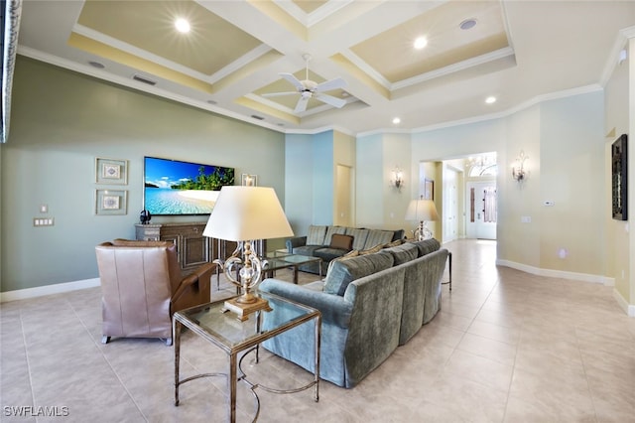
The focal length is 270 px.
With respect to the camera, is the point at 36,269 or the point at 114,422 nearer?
the point at 114,422

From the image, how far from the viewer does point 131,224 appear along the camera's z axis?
14.7 feet

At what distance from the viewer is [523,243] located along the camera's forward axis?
212 inches

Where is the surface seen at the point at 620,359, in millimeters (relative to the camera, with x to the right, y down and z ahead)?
(2504, 1225, 2256)

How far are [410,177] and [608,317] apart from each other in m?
4.54

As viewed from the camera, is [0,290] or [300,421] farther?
[0,290]

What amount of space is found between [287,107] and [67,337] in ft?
17.4

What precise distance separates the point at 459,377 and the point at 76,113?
5.63 meters

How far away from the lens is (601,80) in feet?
14.1

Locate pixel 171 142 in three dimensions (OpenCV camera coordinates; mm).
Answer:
(-2644, -1246, 4934)

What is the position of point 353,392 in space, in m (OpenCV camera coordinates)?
(0.24, 1.22, 1.84)

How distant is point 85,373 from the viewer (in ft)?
6.69

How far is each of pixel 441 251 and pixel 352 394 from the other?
1.98 m

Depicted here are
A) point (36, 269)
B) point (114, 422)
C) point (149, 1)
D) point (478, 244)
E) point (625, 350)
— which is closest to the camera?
point (114, 422)

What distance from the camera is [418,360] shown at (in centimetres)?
224

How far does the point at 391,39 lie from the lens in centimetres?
369

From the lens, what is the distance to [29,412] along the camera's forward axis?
1.66 m

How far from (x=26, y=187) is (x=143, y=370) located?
131 inches

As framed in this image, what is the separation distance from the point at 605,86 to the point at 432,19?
3342 mm

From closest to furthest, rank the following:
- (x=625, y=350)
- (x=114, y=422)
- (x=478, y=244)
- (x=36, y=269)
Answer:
(x=114, y=422) → (x=625, y=350) → (x=36, y=269) → (x=478, y=244)

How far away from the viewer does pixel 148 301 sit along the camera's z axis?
2459mm

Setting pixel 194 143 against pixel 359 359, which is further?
pixel 194 143

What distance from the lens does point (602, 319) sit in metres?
3.07
